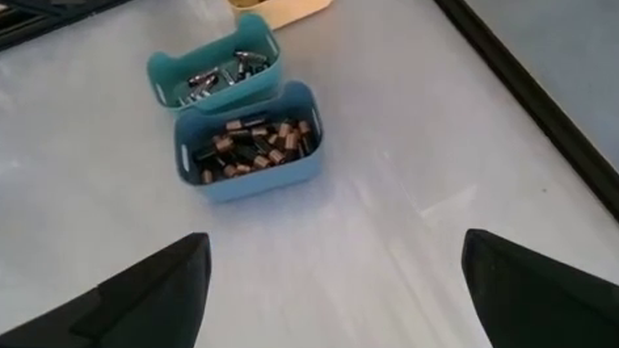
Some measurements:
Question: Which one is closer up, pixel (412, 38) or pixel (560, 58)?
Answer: Pixel (412, 38)

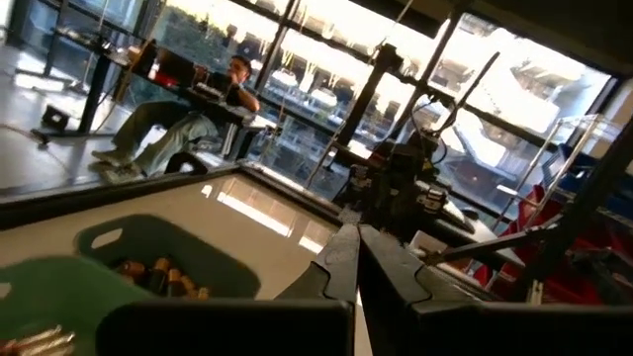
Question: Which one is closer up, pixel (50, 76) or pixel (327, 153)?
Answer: Pixel (327, 153)

